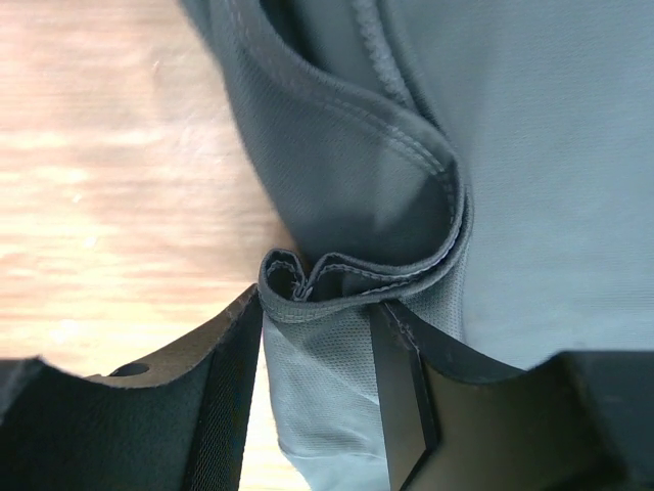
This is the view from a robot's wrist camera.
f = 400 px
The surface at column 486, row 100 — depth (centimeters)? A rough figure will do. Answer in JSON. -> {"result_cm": 11}
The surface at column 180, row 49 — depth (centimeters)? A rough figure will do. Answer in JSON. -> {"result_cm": 11}
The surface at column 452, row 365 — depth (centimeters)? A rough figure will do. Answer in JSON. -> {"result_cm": 8}
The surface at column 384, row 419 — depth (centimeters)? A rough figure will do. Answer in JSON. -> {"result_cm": 12}
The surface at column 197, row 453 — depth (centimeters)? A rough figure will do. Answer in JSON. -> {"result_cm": 7}
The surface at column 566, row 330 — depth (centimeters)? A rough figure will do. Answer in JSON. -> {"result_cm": 16}
